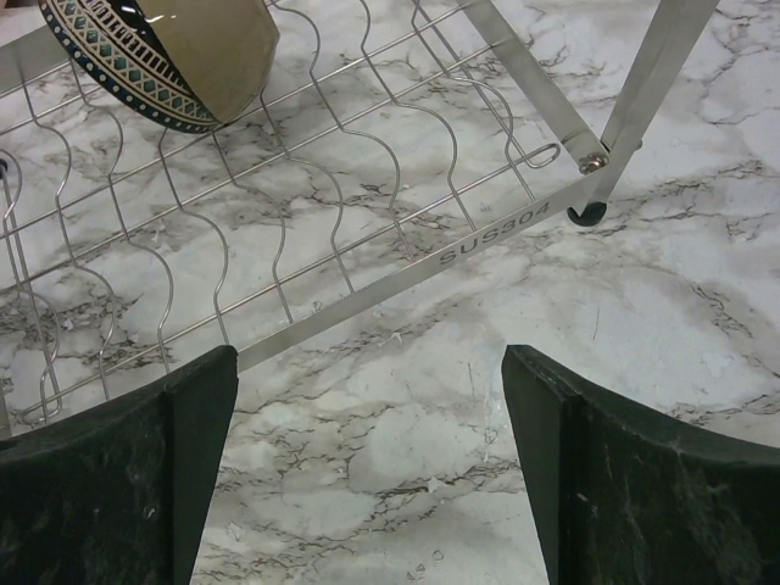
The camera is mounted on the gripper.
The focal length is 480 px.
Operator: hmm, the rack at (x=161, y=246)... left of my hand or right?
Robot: Going by the photo, left.
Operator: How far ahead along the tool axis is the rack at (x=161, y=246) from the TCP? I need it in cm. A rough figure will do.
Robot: Approximately 17 centimetres.
